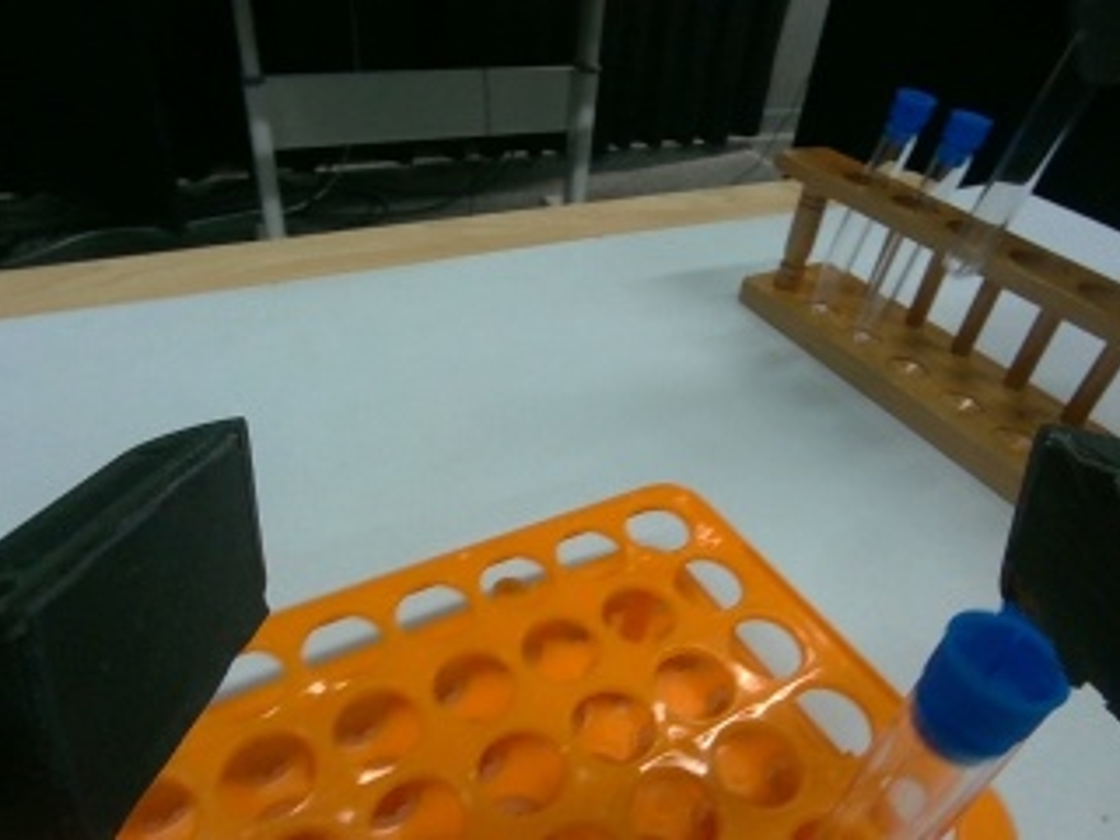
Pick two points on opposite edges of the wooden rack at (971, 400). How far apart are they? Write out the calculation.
Real size ≈ 9.3 cm
Opposite edges: (962, 465), (1058, 255)
Size in pixels = √((1058 - 962)² + (465 - 255)²) = 231 px
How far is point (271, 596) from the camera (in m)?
0.245
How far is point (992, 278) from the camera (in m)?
0.299
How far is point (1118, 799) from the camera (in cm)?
21.3
